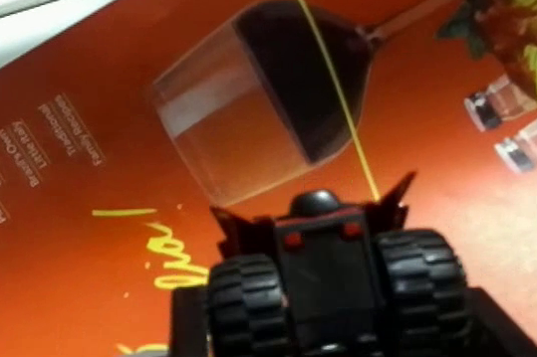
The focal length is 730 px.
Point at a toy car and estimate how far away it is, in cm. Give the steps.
Position in the image: (337, 306)
Edge pixels: (208, 323), (464, 277)
Apparent size = √((464 - 208)² + (323 - 277)²) = 260 px
True size ≈ 5.3 cm
Distance = focal length · true size / apparent size = 730 · 5.3 / 260 = 14.9 cm
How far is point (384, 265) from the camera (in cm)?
15.2
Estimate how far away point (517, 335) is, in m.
0.14
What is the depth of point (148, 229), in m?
0.26
